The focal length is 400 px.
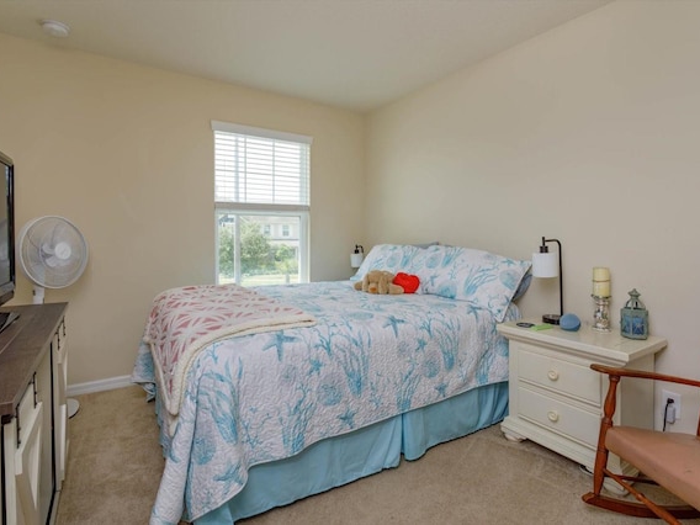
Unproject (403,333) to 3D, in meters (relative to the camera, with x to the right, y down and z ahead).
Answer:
(0.27, 0.35, 1.99)

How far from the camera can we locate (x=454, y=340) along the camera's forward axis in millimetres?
2162

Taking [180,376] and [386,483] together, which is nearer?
[180,376]

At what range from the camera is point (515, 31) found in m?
2.55

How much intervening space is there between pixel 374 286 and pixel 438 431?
109cm

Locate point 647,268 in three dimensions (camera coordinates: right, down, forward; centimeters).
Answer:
(158, 3, 209)

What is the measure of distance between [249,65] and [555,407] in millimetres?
3128

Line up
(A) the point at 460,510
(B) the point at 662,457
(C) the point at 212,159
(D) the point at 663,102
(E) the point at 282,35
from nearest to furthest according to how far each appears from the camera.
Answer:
1. (B) the point at 662,457
2. (A) the point at 460,510
3. (D) the point at 663,102
4. (E) the point at 282,35
5. (C) the point at 212,159

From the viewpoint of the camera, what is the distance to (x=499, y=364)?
2.36 meters

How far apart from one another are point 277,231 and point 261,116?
41.7 inches

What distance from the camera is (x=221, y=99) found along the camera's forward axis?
11.4 feet

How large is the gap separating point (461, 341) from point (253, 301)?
1183 mm

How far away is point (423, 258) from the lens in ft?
10.1

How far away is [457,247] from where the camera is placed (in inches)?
125

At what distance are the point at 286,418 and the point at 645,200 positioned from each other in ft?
6.95

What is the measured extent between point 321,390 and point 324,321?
35 cm

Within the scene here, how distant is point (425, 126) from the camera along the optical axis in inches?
139

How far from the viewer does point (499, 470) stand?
1959 mm

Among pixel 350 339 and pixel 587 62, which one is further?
pixel 587 62

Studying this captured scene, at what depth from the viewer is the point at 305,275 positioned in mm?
4024

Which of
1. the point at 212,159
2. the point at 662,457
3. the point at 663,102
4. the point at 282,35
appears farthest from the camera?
the point at 212,159

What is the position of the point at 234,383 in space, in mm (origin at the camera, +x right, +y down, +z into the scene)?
(-429, 452, 1503)

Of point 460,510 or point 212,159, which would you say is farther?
point 212,159
